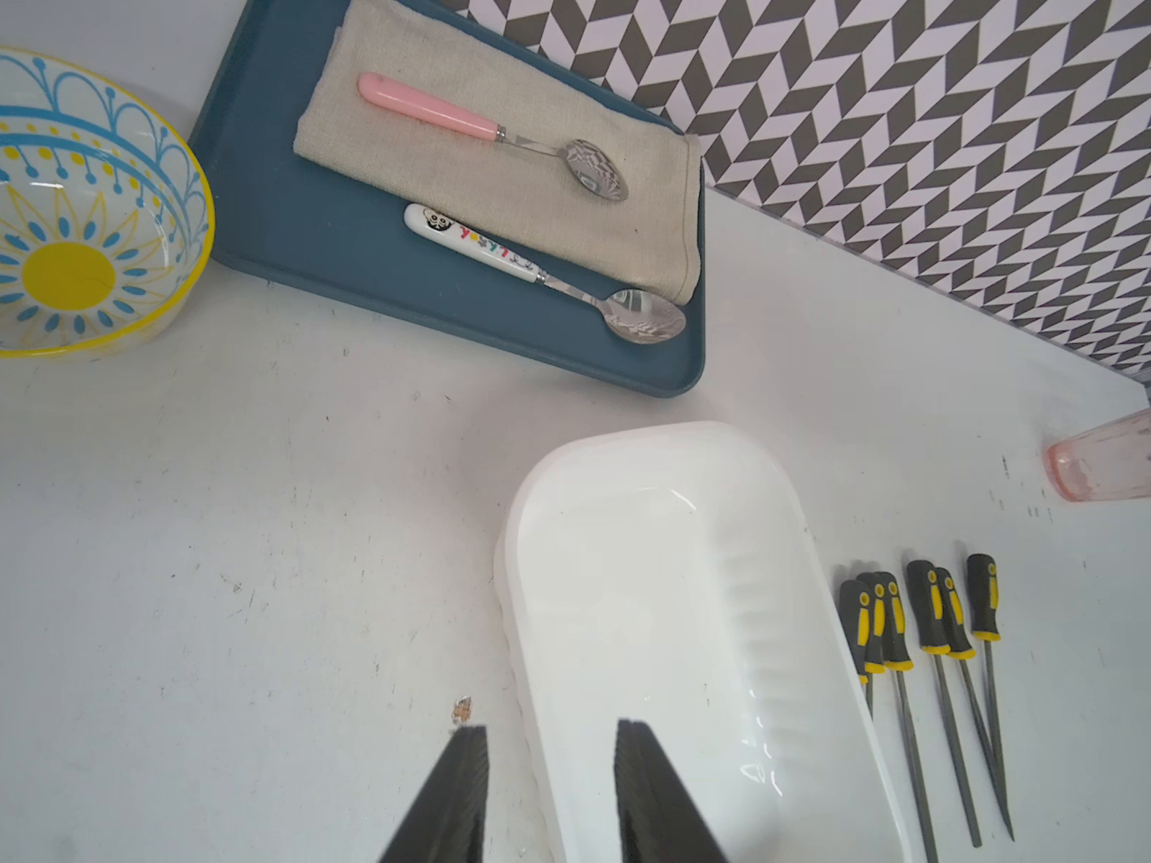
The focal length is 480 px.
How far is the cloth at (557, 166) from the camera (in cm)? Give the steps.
True span ≈ 27.4 cm
Opposite edges: (324, 68), (696, 225)
Span in the image = √((696 − 324)² + (225 − 68)²) = 404 px
Depth = focal length × true span ÷ span in the image = 480 × 27.4 ÷ 404 = 32.6 cm
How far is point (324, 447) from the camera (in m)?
0.255
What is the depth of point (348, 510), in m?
0.251
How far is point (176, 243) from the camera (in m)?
0.244
